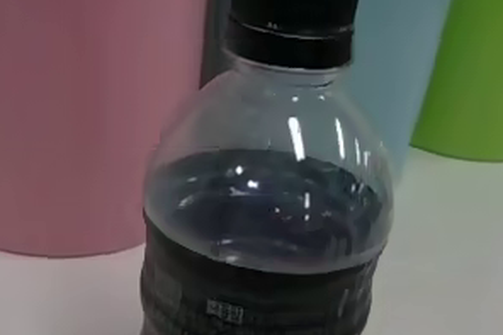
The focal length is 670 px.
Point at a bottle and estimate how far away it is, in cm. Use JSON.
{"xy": [267, 225], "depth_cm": 15.9}
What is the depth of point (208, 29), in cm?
41.4
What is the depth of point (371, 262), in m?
0.178
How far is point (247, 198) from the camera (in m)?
0.159
